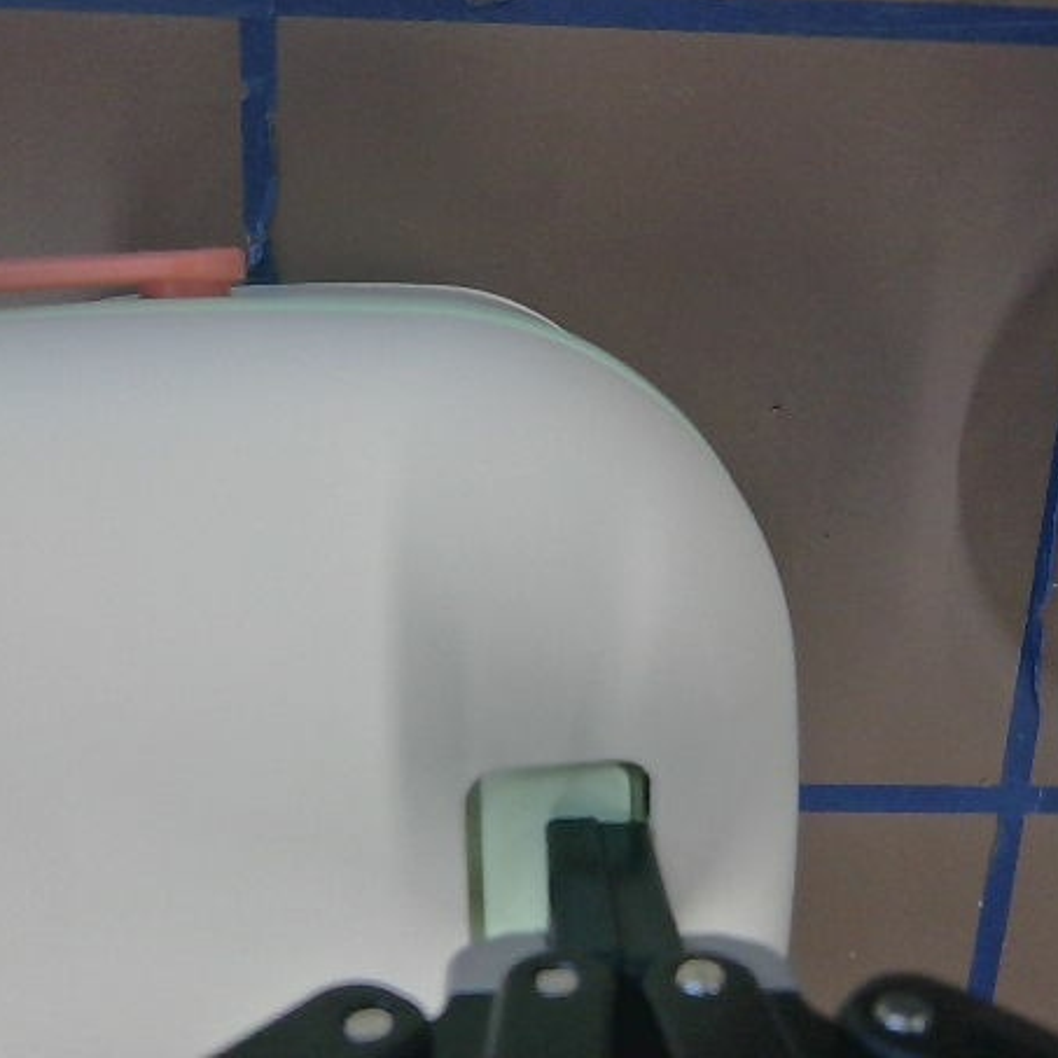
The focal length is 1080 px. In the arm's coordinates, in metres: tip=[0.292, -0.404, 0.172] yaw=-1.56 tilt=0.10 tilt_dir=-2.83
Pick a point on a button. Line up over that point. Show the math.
Button: pixel (526, 837)
Going straight down, the gripper lands at: (541, 583)
Error right in the image: about -0.010 m
Error up in the image: about 0.003 m
Image right, in the arm's axes = (cos(yaw), sin(yaw)) = (cos(-1.56), sin(-1.56)) = (0.011, -1.000)
Image up, in the arm's axes = (-sin(yaw), cos(yaw)) = (1.000, 0.011)
Move = error right * image right + error up * image up = -0.010 * (0.011, -1.000) + 0.003 * (1.000, 0.011) = (0.003, 0.010) m
New position = tip + move = (0.292, -0.404) + (0.003, 0.010) = (0.295, -0.394) m
Length of the move = sqrt(0.003^2 + 0.010^2) = 0.010 m
Already lined up (within 0.02 m)? 0.010 < 0.02, so yes
